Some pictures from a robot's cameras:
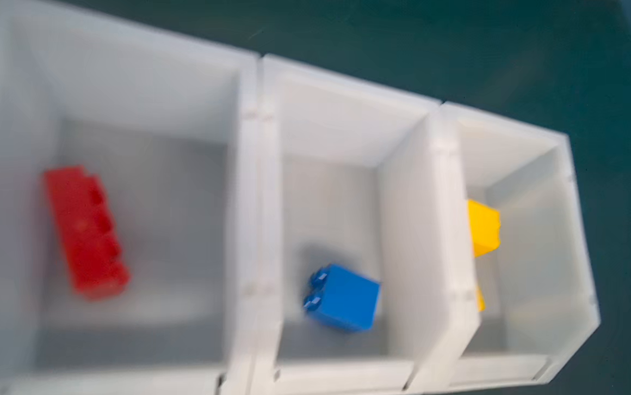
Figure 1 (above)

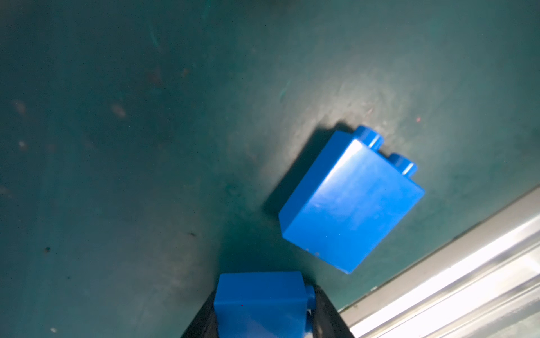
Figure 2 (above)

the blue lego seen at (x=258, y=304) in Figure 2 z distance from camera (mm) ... 78
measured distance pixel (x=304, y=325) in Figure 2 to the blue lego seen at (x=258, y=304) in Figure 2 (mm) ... 23
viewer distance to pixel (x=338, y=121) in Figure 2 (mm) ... 70
